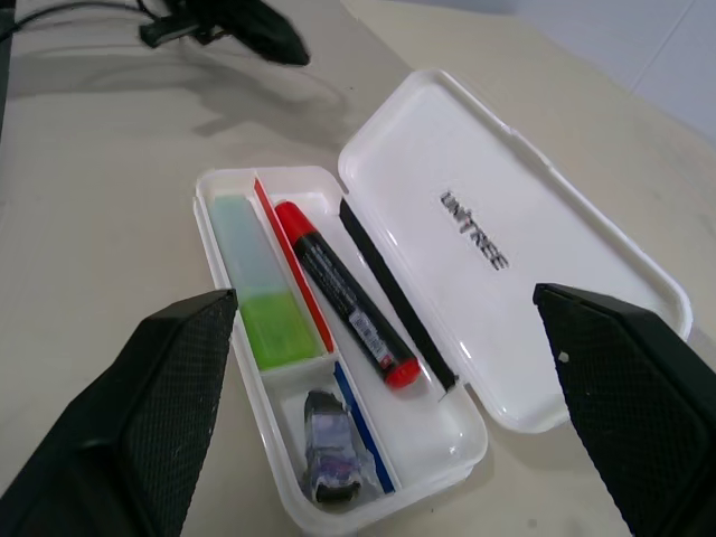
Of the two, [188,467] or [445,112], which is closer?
[188,467]

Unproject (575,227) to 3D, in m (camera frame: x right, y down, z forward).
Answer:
(0.112, -0.020, 0.220)

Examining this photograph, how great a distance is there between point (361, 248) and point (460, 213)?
6.4 cm

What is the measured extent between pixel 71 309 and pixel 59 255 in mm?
40

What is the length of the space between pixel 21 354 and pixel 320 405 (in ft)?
0.452

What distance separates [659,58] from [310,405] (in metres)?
0.907

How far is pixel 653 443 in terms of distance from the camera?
64 millimetres

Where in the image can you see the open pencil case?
[526,357]

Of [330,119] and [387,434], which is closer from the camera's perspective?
[387,434]

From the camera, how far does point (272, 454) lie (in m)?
0.180

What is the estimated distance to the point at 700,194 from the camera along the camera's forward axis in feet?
1.642

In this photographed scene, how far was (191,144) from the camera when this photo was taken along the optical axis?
0.336 metres

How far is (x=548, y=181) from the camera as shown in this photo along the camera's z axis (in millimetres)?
231

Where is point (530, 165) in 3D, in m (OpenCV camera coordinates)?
(0.097, -0.056, 0.240)

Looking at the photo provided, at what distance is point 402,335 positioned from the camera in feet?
0.804

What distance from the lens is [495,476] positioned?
202mm

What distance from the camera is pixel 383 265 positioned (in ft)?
0.876
